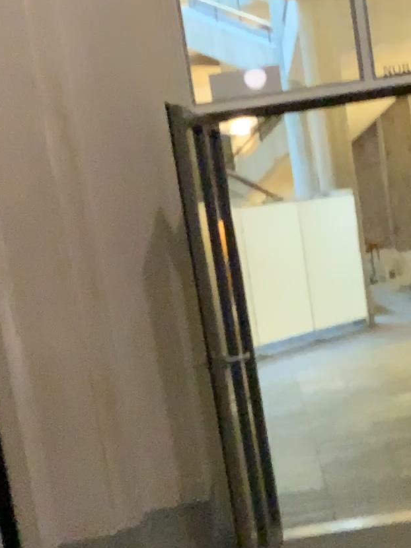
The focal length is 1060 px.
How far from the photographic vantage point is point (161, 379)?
4848 mm

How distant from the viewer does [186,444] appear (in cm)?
490

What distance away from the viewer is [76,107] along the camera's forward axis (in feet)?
15.5

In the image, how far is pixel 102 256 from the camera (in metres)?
4.72

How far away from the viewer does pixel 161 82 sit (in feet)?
16.7

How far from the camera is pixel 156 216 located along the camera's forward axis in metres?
5.01

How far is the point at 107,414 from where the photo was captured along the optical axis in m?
4.61
